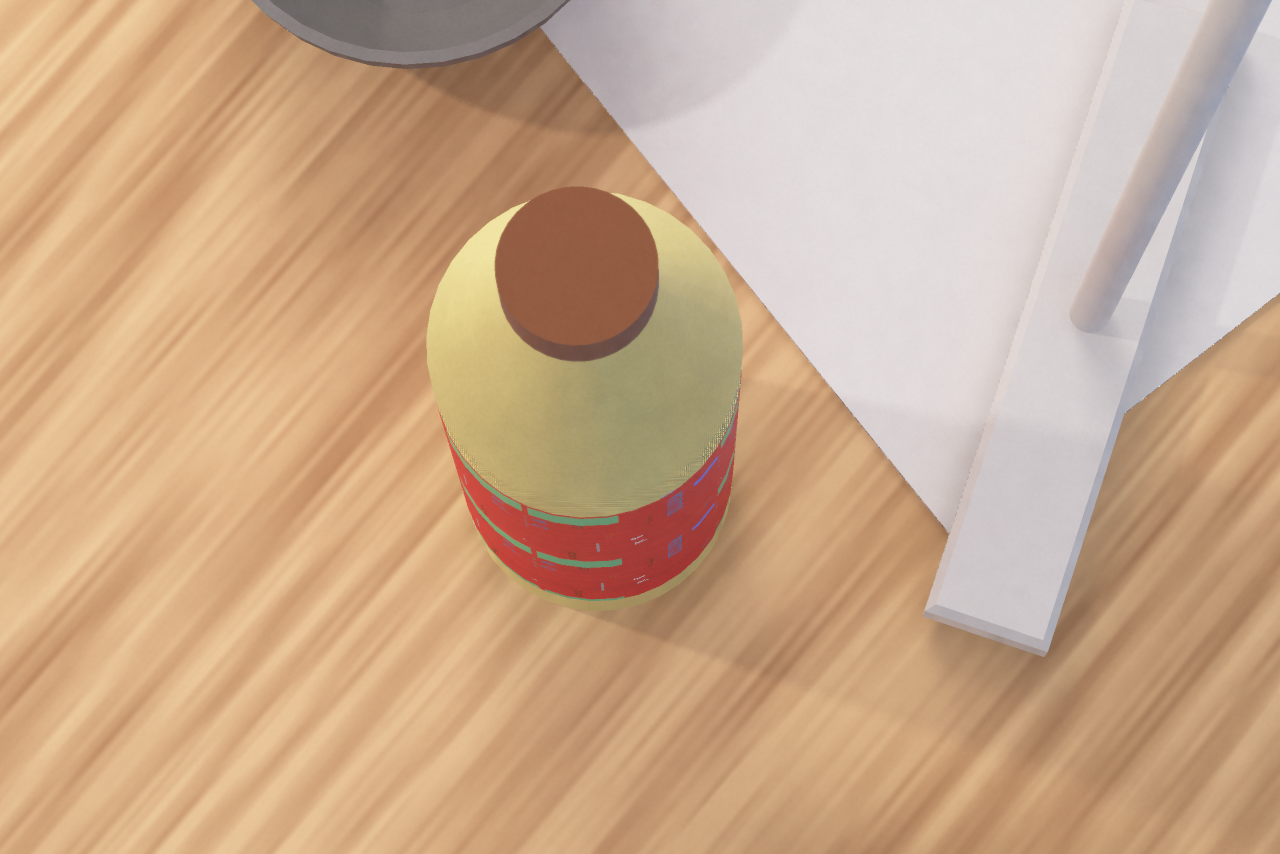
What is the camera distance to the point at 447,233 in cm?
85.1

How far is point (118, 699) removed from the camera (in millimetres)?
828

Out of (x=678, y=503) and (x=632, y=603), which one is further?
(x=632, y=603)

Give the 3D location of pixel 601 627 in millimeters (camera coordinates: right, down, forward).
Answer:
(-9, 47, 831)

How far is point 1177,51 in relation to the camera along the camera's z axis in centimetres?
84.5

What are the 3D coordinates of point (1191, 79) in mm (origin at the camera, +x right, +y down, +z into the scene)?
(101, -64, 645)

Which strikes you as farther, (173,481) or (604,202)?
(173,481)

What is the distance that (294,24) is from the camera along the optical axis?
820mm

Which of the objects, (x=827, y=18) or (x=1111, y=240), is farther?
(x=827, y=18)

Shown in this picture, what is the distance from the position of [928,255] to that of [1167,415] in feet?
0.225

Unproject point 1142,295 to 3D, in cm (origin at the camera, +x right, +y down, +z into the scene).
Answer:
(11.9, -3.1, 83.2)

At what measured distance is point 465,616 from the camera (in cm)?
83.1

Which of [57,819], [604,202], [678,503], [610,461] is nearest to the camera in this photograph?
[604,202]

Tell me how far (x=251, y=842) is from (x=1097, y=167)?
0.256m

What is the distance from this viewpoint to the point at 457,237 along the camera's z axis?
2.791 feet

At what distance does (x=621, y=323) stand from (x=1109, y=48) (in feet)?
0.821

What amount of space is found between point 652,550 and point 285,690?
0.364ft

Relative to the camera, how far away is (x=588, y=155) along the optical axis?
0.855m

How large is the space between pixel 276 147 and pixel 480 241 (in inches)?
6.73

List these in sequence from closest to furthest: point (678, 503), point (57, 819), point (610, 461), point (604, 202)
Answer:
point (604, 202) → point (610, 461) → point (678, 503) → point (57, 819)

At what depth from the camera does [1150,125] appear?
841 millimetres

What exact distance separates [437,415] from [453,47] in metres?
0.089

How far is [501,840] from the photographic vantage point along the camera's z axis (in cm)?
82.0
